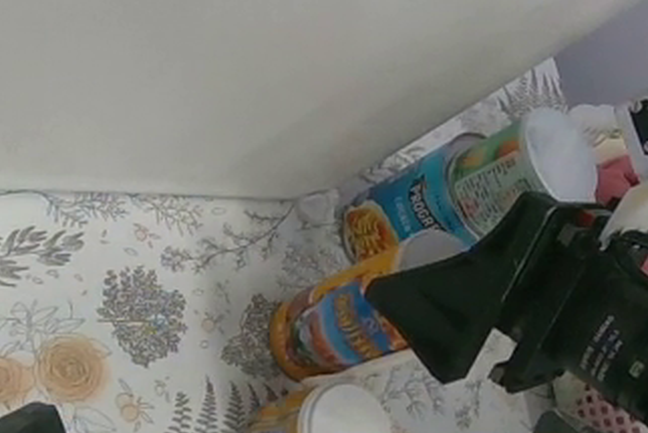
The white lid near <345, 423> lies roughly 32 cm from the fingertips.
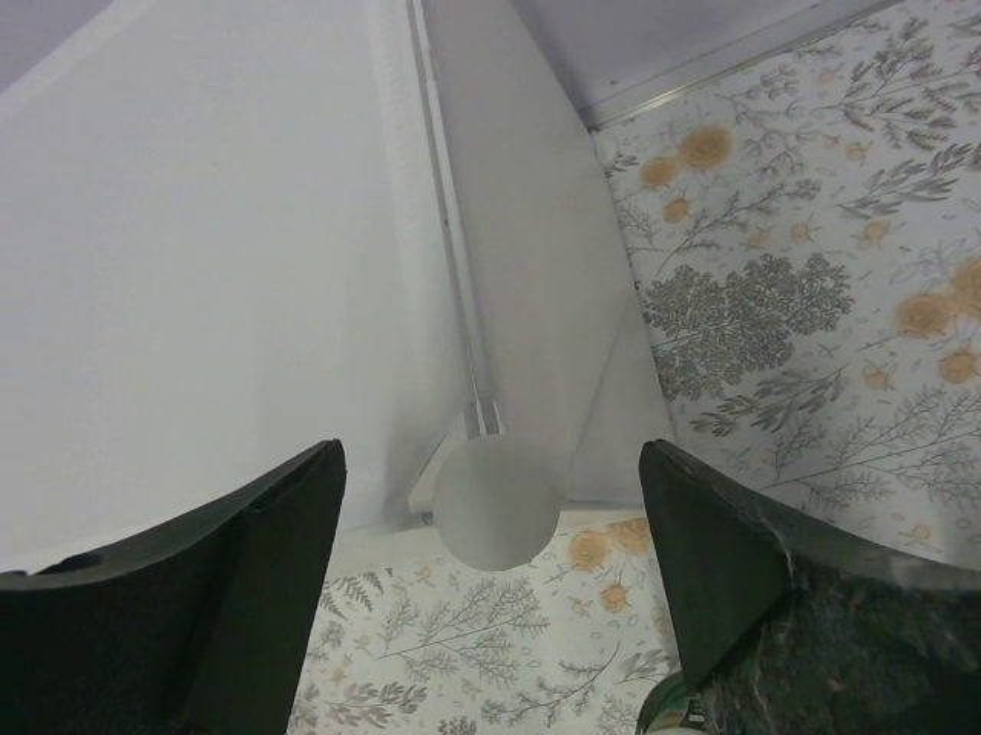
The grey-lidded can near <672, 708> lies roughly 21 cm from the fingertips.
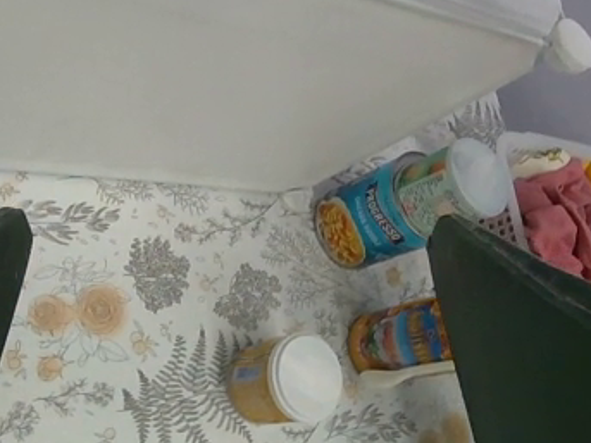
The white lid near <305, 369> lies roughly 39 cm from the fingertips.
